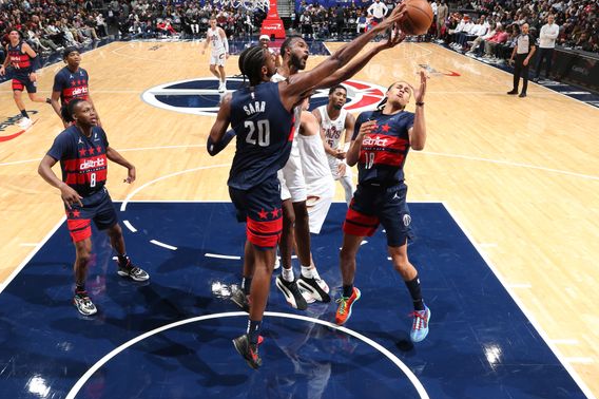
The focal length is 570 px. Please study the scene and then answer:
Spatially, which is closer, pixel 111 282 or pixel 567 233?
pixel 111 282

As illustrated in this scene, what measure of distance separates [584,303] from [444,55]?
1804cm

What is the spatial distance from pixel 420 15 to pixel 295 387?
2.57 m

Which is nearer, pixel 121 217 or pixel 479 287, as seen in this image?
pixel 479 287

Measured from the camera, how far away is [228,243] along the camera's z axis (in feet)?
20.0

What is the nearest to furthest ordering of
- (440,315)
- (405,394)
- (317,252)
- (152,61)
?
(405,394) < (440,315) < (317,252) < (152,61)

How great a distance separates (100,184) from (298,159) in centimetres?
168

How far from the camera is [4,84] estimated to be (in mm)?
14818

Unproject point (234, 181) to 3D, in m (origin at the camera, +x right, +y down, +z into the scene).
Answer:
(-0.45, -0.13, 3.90)

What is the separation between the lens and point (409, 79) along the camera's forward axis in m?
15.8

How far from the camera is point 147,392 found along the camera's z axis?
388 cm

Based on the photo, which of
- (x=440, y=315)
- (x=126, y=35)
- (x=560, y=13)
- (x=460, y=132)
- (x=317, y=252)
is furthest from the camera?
(x=126, y=35)

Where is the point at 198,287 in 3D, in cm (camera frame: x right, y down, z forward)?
(-92, 80, 521)

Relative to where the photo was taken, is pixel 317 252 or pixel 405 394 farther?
pixel 317 252

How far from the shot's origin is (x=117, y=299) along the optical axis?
4.99 metres

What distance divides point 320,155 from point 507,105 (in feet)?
30.1

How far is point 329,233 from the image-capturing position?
21.0 feet

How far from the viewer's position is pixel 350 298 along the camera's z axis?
15.4ft

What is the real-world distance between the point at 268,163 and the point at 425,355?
1.89 meters

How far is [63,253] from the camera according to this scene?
5792 mm

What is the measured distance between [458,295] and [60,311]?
3.45 metres

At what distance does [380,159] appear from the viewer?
433cm

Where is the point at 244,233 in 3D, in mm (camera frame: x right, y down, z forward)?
(-613, 377, 6307)
